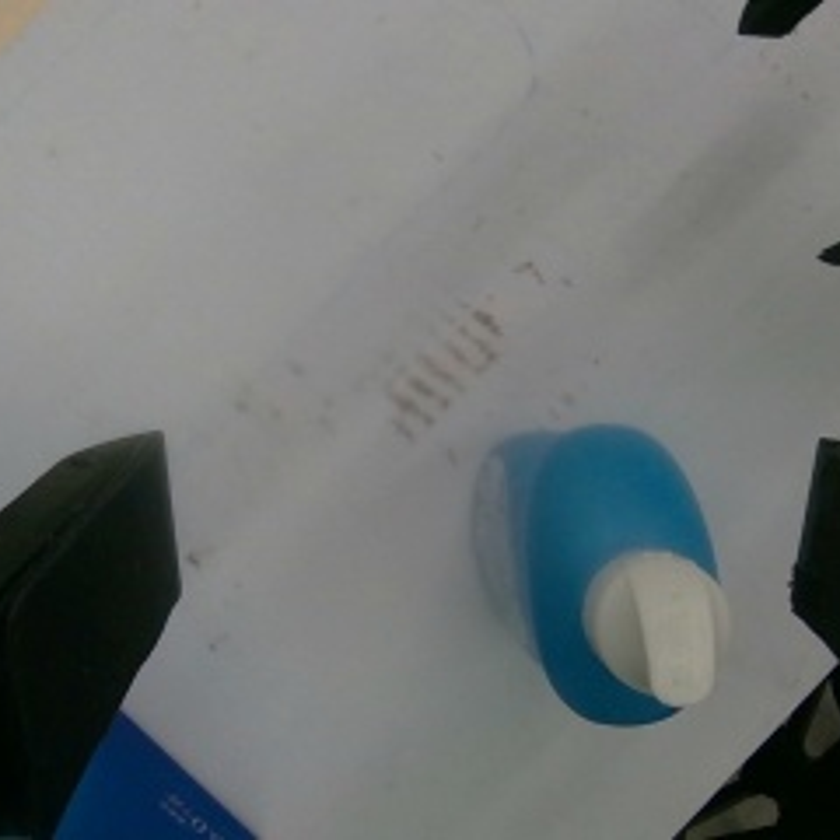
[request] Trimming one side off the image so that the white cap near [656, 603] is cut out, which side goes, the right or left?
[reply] right
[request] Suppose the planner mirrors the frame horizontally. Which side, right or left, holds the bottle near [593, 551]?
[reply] left
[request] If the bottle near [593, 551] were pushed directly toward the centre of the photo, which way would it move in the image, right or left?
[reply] left
